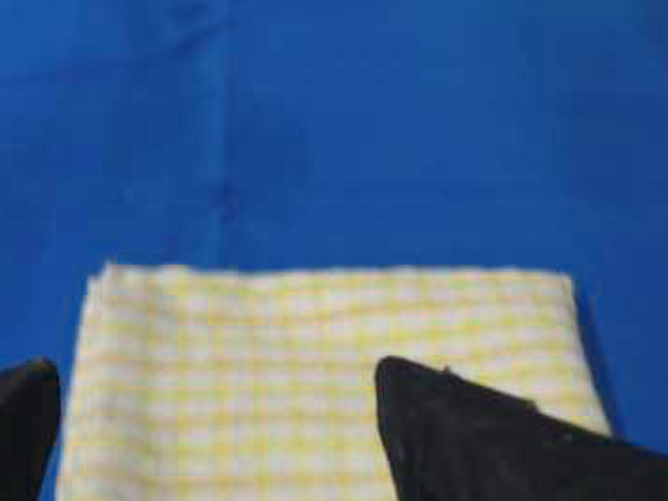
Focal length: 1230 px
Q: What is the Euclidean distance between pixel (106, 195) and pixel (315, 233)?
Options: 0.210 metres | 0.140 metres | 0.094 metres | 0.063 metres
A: 0.094 metres
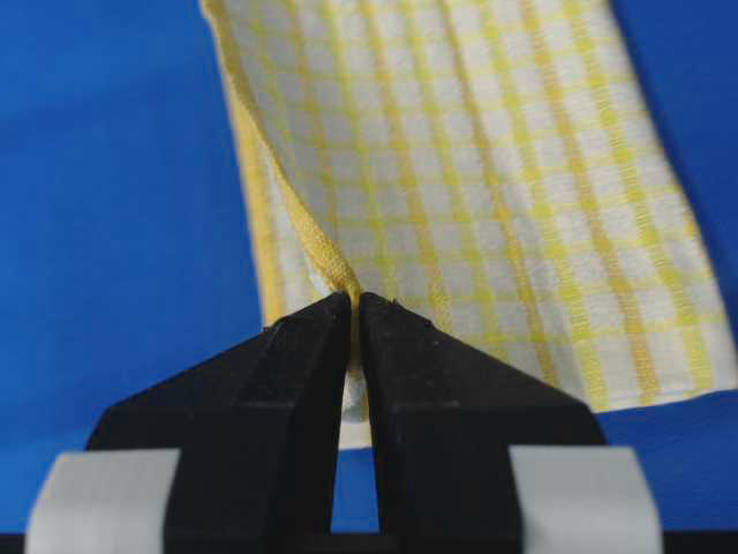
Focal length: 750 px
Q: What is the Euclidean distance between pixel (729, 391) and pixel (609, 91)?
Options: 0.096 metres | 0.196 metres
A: 0.096 metres
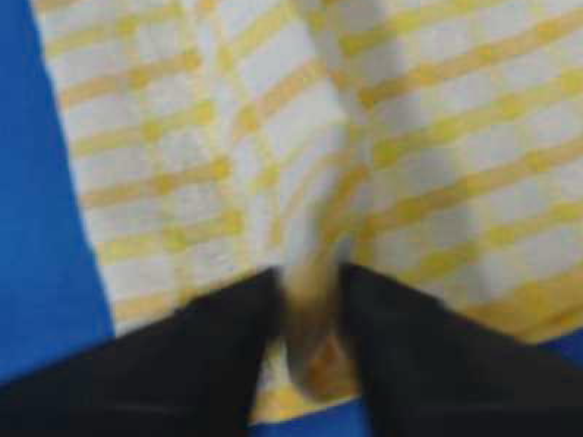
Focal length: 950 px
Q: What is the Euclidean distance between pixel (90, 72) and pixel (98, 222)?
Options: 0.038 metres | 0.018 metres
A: 0.038 metres
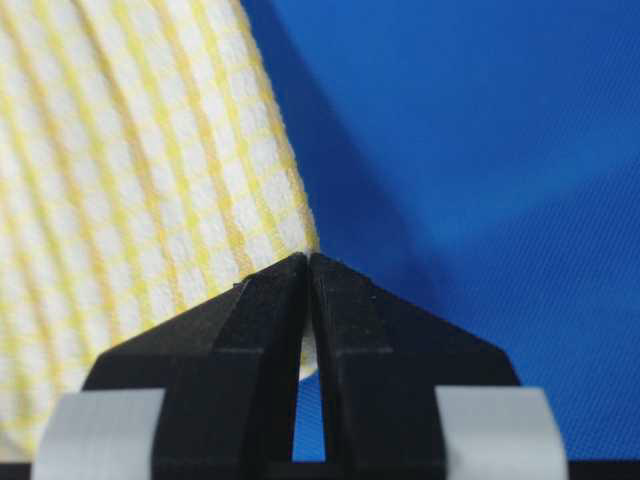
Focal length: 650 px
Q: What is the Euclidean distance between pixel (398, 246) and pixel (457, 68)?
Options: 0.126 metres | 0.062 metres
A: 0.062 metres
